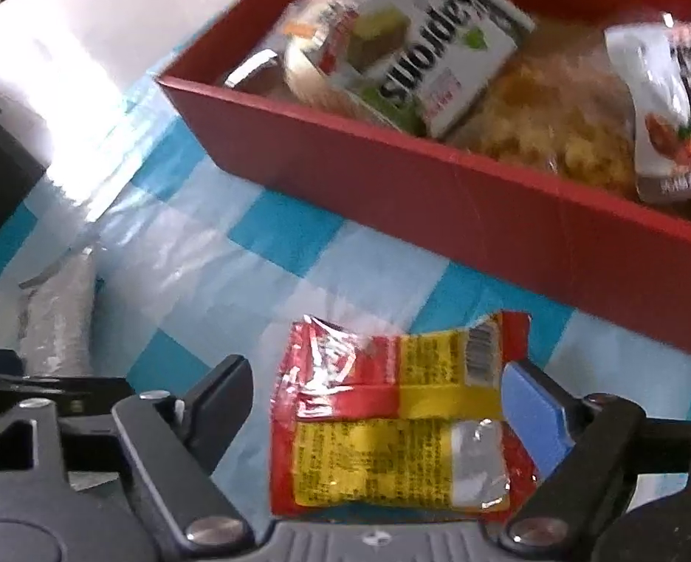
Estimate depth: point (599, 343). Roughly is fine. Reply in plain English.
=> I'd estimate 187 mm.
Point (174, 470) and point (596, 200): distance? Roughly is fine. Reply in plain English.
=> Estimated: 123 mm.
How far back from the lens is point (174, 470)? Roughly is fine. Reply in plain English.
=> 72 mm from the camera.
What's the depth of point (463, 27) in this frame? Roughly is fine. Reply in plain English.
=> About 193 mm.
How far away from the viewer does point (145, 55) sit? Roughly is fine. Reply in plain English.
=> Roughly 1055 mm.
